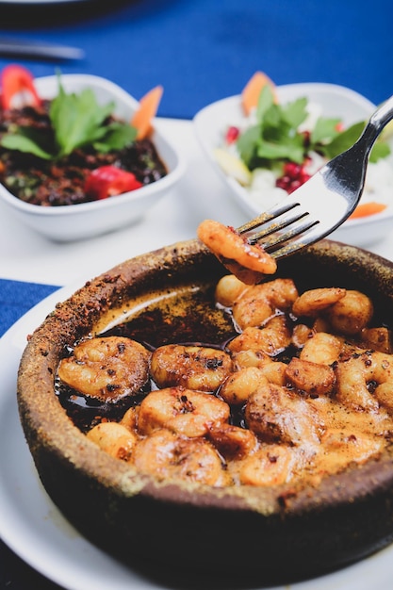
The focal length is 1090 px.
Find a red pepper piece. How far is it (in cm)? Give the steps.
Position in the image: (109, 182)
Edges: (85, 185), (140, 182)
Size in pixels = √((140 − 85)² + (185 − 182)²) = 55 px
Physical size ≈ 3.0 cm
Distance = focal length × physical size ÷ size in pixels = 1090 × 3.0 ÷ 55 = 59.5 cm
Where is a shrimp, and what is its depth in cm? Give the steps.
Position in the image: (179, 459)
Edges: (135, 448), (223, 469)
Size in pixels = √((223 − 135)² + (469 − 448)²) = 90 px
Physical size ≈ 3.3 cm
Distance = focal length × physical size ÷ size in pixels = 1090 × 3.3 ÷ 90 = 40.0 cm
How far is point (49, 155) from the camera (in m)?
0.615
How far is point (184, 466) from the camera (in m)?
0.389
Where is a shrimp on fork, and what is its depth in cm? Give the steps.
Position in the image: (237, 252)
Edges: (200, 224), (272, 273)
Size in pixels = √((272 − 200)² + (273 − 224)²) = 87 px
Physical size ≈ 3.5 cm
Distance = focal length × physical size ÷ size in pixels = 1090 × 3.5 ÷ 87 = 43.9 cm
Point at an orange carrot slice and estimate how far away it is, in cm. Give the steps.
Position in the image: (147, 112)
Edges: (137, 139), (157, 86)
Size in pixels = √((157 − 137)² + (139 − 86)²) = 57 px
Physical size ≈ 3.4 cm
Distance = focal length × physical size ÷ size in pixels = 1090 × 3.4 ÷ 57 = 65.0 cm
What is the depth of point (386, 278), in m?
0.464
